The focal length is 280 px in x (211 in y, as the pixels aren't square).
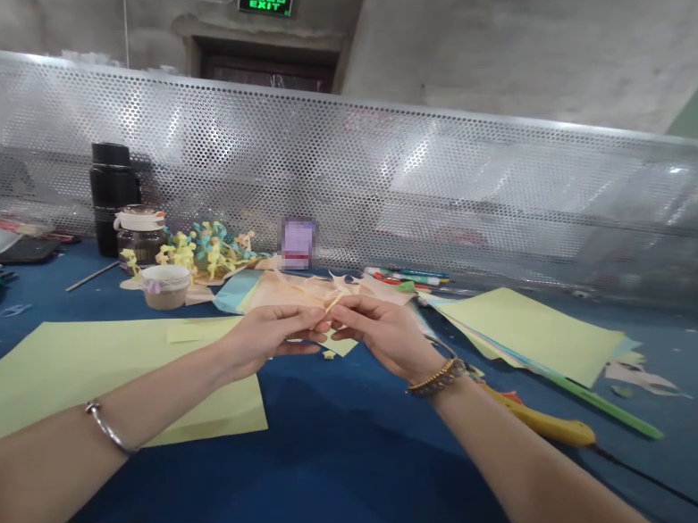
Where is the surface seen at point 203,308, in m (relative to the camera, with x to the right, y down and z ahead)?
(-0.232, 0.100, 0.415)

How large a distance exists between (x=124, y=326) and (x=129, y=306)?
0.065 meters

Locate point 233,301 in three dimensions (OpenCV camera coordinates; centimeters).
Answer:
(-19.7, 9.0, 45.3)

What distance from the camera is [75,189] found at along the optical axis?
733 millimetres

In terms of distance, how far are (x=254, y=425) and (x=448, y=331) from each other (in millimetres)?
372

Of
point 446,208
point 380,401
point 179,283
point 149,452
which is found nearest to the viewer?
point 149,452

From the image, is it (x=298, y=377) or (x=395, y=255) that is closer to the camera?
(x=298, y=377)

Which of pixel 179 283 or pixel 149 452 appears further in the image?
pixel 179 283

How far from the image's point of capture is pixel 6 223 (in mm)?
520

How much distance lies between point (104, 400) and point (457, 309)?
57.7cm

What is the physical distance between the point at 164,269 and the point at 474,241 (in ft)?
2.556

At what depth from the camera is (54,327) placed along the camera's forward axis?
0.291 m

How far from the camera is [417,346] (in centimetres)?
27.8

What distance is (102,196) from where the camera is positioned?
1.562ft

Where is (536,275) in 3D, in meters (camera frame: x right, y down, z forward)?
(0.559, 0.054, 1.013)

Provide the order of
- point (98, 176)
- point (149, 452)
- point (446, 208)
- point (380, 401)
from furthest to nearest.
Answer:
point (446, 208)
point (98, 176)
point (380, 401)
point (149, 452)

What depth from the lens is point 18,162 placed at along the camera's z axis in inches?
27.19

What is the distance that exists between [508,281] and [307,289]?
598mm

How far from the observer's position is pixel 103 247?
1.721 ft

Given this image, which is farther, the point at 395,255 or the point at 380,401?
the point at 395,255

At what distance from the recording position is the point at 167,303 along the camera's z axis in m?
0.390

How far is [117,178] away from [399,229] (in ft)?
2.171

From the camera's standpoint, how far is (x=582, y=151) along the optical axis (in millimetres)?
801
